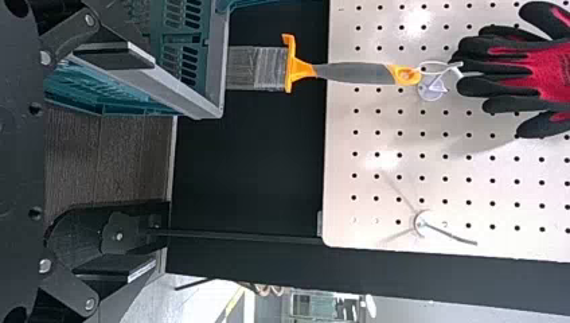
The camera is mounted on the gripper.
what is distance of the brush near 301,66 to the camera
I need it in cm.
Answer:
32.7 cm
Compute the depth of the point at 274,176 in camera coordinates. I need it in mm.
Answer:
460 mm
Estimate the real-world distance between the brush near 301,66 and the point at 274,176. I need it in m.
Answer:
0.191 m
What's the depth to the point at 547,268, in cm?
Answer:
36.8 cm
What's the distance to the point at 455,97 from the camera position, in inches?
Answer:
15.1 in
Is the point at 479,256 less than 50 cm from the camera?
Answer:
yes
